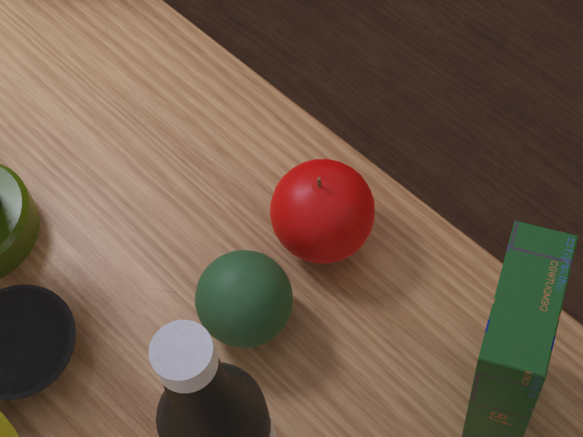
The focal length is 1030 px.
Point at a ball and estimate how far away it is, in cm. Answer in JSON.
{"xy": [243, 298], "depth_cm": 66.7}
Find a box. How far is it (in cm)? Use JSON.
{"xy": [519, 331], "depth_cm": 52.3}
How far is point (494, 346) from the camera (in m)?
0.52
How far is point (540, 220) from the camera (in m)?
1.45
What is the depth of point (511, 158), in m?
1.50
